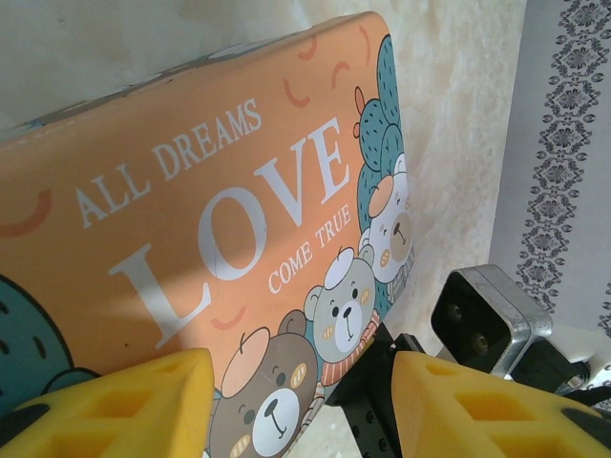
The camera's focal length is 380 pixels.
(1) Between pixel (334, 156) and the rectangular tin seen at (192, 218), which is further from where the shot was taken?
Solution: pixel (334, 156)
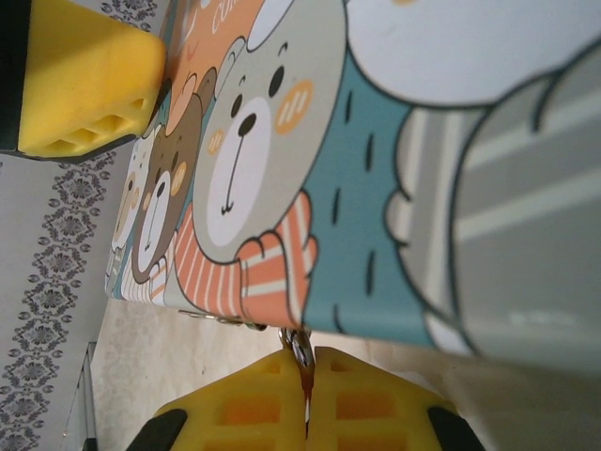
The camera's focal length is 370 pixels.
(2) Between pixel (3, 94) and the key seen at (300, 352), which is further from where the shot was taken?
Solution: pixel (3, 94)
